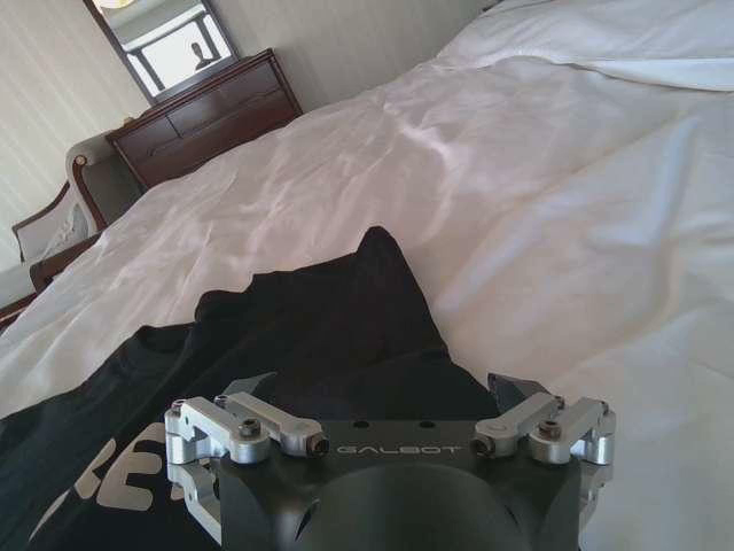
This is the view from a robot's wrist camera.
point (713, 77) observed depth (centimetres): 40
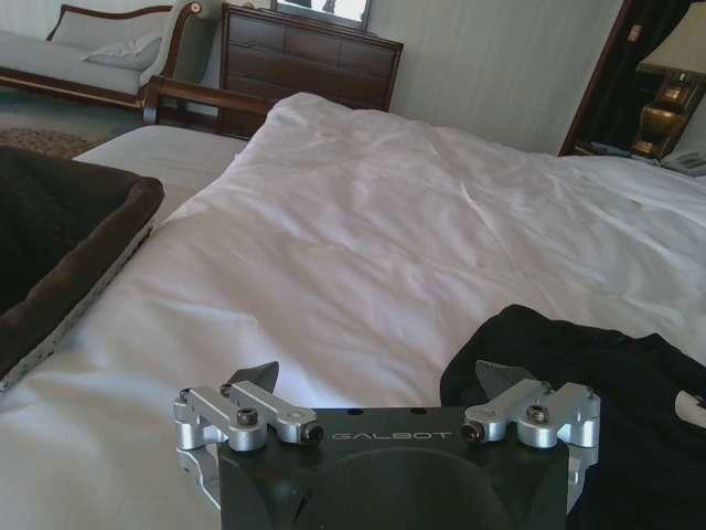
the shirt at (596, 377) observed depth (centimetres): 38
